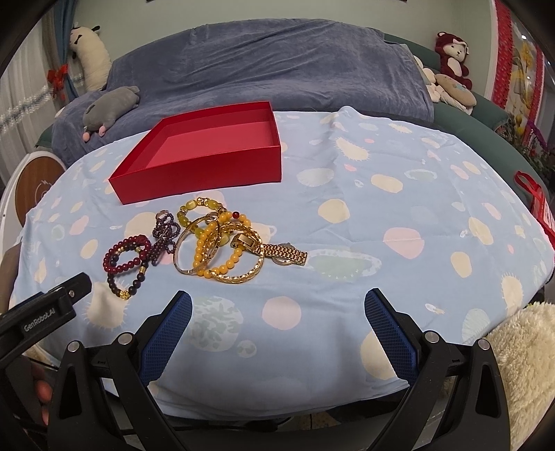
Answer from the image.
Query: camera to the blue blanket at x=278, y=69 distance pls
a: 98 cm b: 49 cm c: 396 cm d: 197 cm
Result: a
Query: How far from the camera would you say the surface at x=282, y=131 is?
a: 83 cm b: 39 cm
Result: b
Query: Quick one: depth of the blue patterned cloth at x=382, y=167?
a: 124 cm b: 29 cm c: 254 cm d: 60 cm
Result: b
Query: For the surface at x=283, y=309 and the surface at x=323, y=223, which is farther from the camera?
a: the surface at x=283, y=309 b: the surface at x=323, y=223
Result: b
Query: Is the surface at x=373, y=222 or the surface at x=333, y=71 the nearer one?
a: the surface at x=373, y=222 b: the surface at x=333, y=71
Result: a
Query: Is the surface at x=449, y=277 further away from the camera than the surface at x=262, y=73?
a: No b: Yes
Result: a
Query: Measure how far the blue patterned cloth at x=382, y=167 and the blue blanket at x=278, y=69 are from each other.
a: 111 cm b: 196 cm c: 347 cm
Result: a
Query: distance the surface at x=373, y=222 and the surface at x=323, y=223
a: 10 cm b: 6 cm
Result: b
